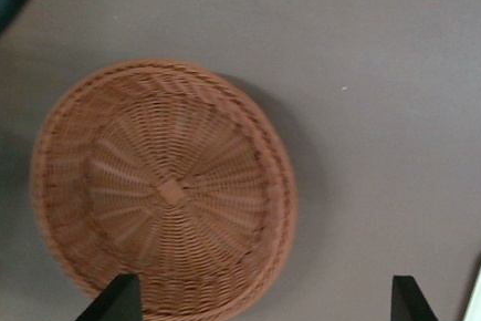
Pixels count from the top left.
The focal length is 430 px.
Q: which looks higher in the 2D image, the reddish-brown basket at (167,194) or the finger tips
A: the reddish-brown basket at (167,194)
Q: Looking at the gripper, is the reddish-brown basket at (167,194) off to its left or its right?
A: left
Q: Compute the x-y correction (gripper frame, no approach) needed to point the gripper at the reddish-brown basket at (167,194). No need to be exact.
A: left: 139 mm and down: 58 mm
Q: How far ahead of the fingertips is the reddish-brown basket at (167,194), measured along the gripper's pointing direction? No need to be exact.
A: 320 mm
